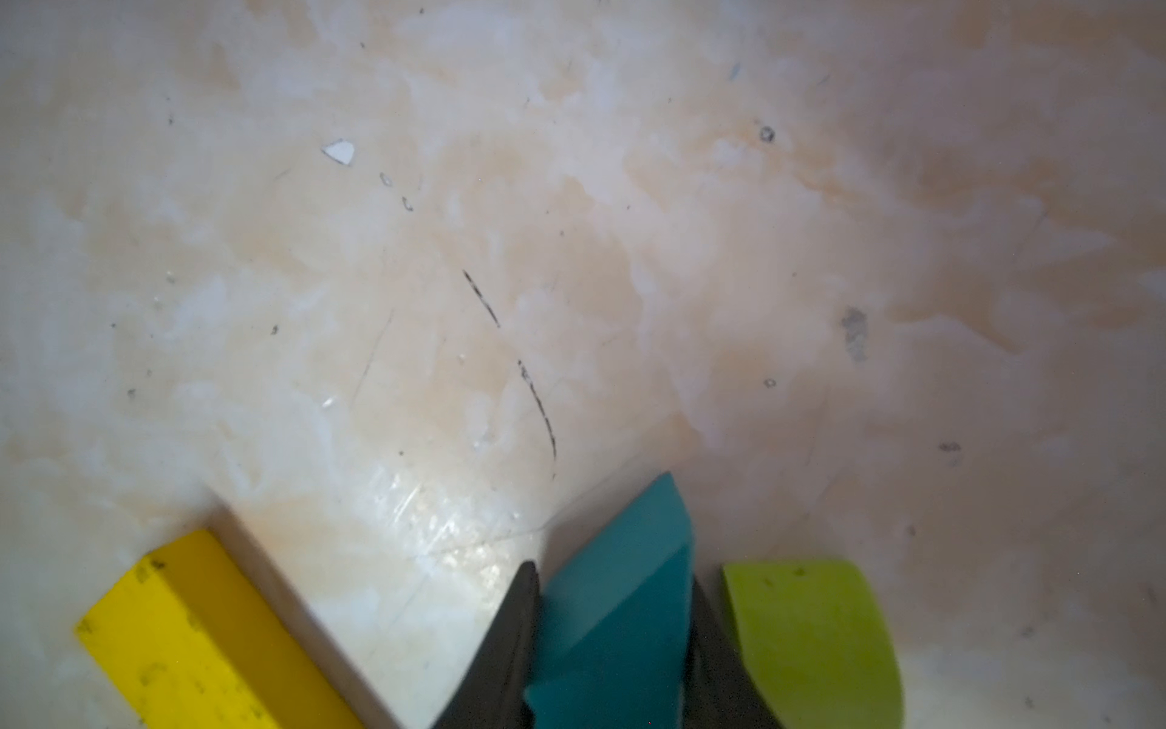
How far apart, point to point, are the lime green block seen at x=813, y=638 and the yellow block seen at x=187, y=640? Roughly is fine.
I get 14 centimeters.
